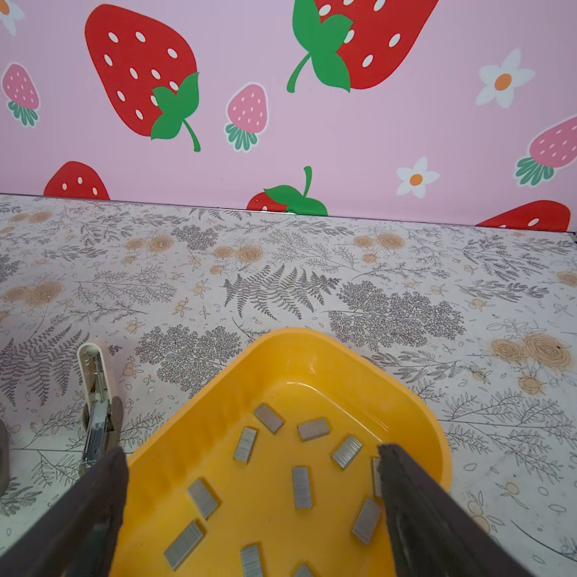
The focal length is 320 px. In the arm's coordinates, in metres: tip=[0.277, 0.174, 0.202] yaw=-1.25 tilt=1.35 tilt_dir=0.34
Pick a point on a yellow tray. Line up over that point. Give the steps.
Yellow tray: pixel (296, 371)
Going straight down, the gripper lands: below the image
Error right in the image ~ 0.035 m
Error up in the image ~ 0.153 m
Image right, in the arm's axes = (cos(yaw), sin(yaw)) = (cos(-1.25), sin(-1.25)) = (0.315, -0.949)
Image up, in the arm's axes = (-sin(yaw), cos(yaw)) = (0.949, 0.315)
Move = error right * image right + error up * image up = 0.035 * (0.315, -0.949) + 0.153 * (0.949, 0.315) = (0.156, 0.015) m
Target = tip + move = (0.277, 0.174) + (0.156, 0.015) = (0.433, 0.189) m
Length of the move = sqrt(0.156**2 + 0.015**2) = 0.157 m
Lined up to begin with (within 0.02 m)? 0.157 >= 0.02, so no
